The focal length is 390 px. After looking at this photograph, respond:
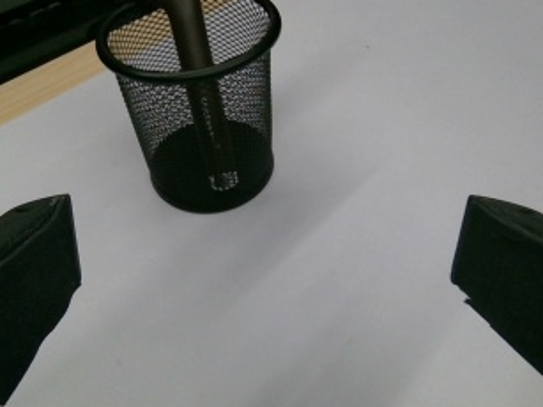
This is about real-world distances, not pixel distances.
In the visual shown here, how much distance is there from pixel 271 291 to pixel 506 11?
35.9 centimetres

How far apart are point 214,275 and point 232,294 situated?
0.050 ft

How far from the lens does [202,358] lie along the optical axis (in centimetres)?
18.0

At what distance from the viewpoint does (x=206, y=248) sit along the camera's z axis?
21.8cm

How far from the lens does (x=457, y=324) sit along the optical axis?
7.55 inches

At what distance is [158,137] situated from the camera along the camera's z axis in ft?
0.63

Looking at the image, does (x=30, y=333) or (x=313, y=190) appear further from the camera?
(x=313, y=190)

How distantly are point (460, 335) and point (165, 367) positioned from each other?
0.14 m

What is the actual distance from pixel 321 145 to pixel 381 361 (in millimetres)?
144

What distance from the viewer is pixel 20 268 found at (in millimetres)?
67

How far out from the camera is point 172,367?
6.96 inches

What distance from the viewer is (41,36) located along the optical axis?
1.62 meters

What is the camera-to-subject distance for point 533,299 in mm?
76

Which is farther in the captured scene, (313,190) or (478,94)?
(478,94)

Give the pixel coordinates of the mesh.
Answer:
(206, 128)

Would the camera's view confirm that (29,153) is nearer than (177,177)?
No

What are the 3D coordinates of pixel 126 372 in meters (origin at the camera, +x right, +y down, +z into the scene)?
(-0.069, 0.080, 0.175)

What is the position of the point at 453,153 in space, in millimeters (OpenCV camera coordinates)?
(119, -33, 264)
